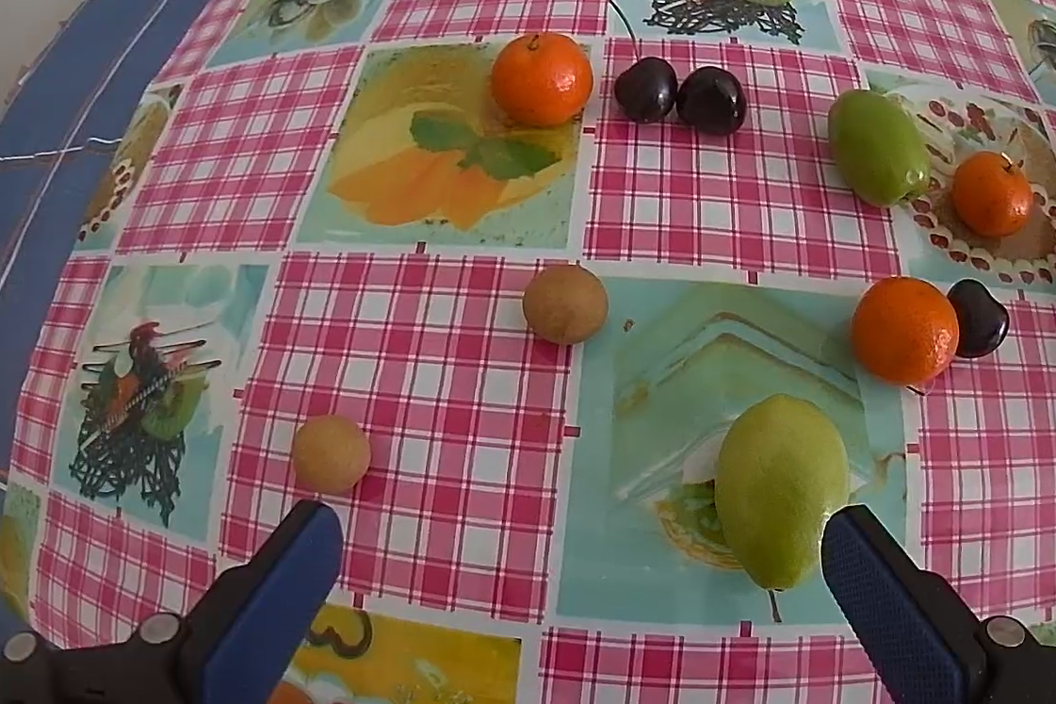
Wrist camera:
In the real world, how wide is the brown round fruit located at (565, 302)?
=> 27 millimeters
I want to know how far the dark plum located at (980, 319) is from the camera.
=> 167 millimeters
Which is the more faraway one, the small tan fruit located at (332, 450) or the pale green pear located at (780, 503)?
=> The small tan fruit
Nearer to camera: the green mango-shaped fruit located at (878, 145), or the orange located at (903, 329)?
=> The orange
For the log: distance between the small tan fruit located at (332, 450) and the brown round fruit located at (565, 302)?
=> 86 millimeters
